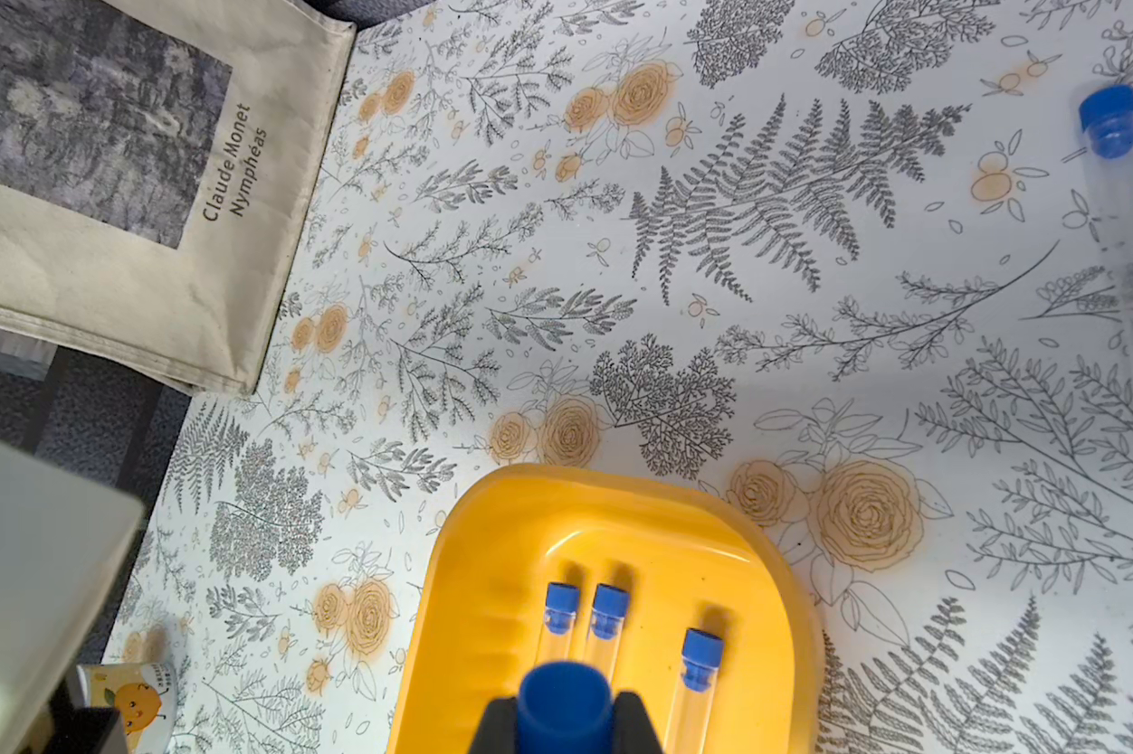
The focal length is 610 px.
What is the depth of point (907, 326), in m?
0.244
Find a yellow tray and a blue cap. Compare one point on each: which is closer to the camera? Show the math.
Yellow tray: at (543, 524), depth ≈ 29.1 cm
Blue cap: at (561, 698), depth ≈ 8.6 cm
Comparison: 8.6 < 29.1
Answer: blue cap
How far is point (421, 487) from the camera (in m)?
0.382
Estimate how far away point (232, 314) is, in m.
0.535
